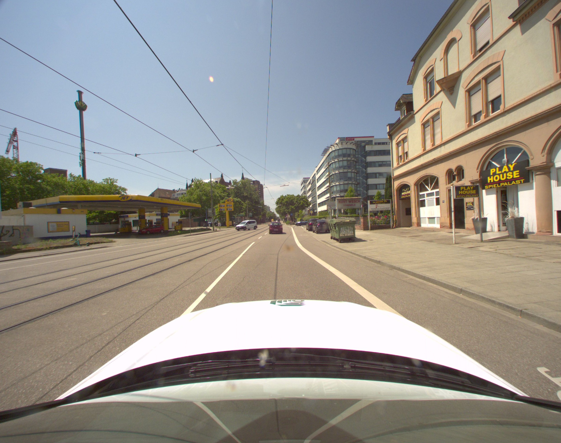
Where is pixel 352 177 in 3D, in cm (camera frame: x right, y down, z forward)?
(1792, -1113, 5532)

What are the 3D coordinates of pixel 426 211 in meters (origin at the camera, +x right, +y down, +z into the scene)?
(10.91, -0.71, 16.15)

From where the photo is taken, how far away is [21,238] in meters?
20.2

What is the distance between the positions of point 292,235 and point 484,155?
15668 mm

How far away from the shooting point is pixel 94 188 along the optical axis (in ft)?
192

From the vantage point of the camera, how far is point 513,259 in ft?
19.2

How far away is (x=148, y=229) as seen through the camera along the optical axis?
3496cm

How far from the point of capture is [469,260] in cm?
623

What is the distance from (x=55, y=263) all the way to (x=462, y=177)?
2188cm

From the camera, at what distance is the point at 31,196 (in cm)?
4969

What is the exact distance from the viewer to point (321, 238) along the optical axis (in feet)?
56.1

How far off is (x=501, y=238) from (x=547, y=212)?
5.40 feet

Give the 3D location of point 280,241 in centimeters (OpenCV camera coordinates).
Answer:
(-32, 157, 1609)

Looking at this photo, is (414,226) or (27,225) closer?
(414,226)

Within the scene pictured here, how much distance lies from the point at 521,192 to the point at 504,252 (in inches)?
186

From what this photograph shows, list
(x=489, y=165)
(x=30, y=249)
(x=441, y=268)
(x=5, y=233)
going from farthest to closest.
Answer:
1. (x=5, y=233)
2. (x=30, y=249)
3. (x=489, y=165)
4. (x=441, y=268)

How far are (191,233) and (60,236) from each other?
14864 millimetres

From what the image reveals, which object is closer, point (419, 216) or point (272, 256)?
point (272, 256)

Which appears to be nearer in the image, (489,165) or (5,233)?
(489,165)

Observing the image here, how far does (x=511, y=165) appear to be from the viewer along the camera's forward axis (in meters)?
9.38

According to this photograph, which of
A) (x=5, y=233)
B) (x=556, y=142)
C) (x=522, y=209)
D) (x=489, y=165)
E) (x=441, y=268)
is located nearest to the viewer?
(x=441, y=268)

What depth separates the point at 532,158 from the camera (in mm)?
8560

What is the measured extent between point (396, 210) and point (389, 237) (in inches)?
332
